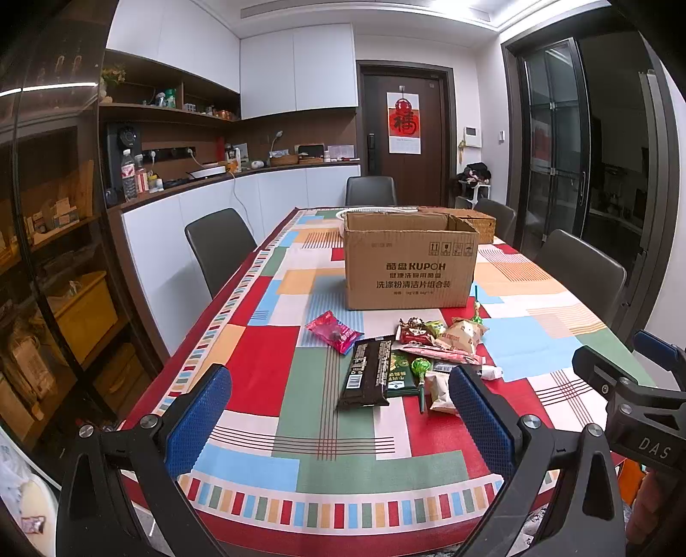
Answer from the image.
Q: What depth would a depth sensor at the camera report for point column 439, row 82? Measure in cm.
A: 194.8 cm.
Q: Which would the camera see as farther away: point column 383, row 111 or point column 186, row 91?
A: Point column 383, row 111.
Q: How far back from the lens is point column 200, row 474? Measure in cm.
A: 20.1 cm.
